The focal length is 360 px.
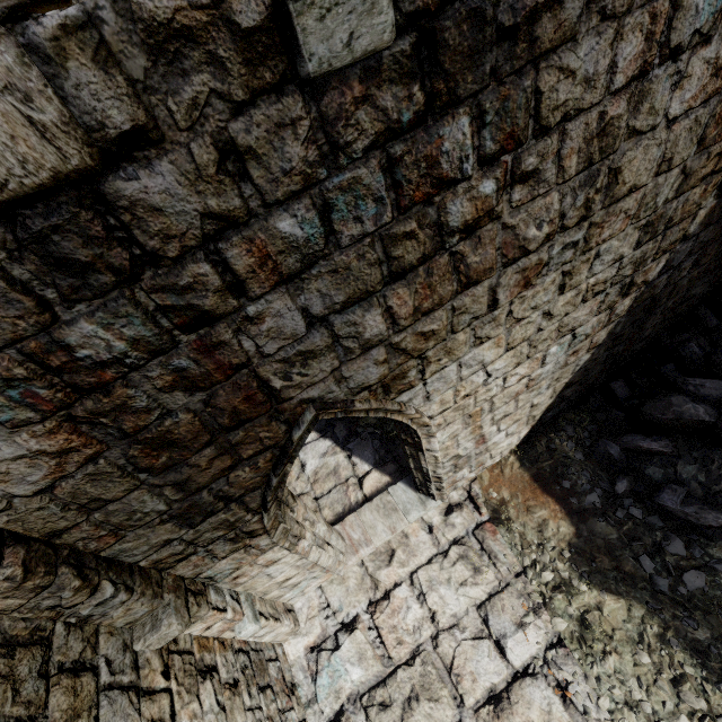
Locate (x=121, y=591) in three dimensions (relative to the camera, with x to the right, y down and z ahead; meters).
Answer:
(-1.83, 1.76, 2.76)

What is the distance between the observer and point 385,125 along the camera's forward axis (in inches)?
69.7

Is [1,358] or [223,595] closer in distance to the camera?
[1,358]

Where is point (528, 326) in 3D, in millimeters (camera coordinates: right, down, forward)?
(1718, -353, 3703)

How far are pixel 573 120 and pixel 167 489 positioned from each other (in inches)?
146

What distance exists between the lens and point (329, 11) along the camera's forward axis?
1.33m

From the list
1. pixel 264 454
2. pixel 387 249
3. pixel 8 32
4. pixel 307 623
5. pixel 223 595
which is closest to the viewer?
pixel 8 32

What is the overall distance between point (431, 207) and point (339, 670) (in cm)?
620

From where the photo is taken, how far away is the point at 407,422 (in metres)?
3.80

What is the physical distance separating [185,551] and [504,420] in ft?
14.0

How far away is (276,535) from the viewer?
3740 mm

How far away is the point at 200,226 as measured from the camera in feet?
5.44

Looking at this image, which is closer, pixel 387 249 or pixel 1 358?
pixel 1 358

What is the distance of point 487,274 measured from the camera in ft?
9.14

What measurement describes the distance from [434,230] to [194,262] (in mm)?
1446

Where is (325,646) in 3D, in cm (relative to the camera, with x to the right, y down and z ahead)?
(-53, 426, 538)

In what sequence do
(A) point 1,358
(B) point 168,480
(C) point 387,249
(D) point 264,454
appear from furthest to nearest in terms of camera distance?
(D) point 264,454
(B) point 168,480
(C) point 387,249
(A) point 1,358

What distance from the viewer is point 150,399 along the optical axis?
6.95ft

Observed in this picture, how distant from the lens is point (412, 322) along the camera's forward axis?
2.73m

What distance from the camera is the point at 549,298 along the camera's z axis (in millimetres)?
3531

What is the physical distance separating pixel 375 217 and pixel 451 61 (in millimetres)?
784

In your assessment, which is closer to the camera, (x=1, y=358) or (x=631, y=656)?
(x=1, y=358)

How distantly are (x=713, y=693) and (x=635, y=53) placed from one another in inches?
257
